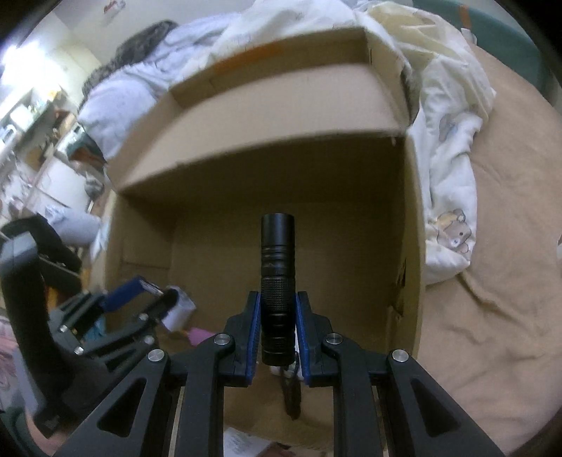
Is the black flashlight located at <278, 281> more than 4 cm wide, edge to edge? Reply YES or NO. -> NO
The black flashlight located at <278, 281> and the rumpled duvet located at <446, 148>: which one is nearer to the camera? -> the black flashlight
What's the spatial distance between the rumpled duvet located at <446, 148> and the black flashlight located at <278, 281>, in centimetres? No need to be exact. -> ~25 cm
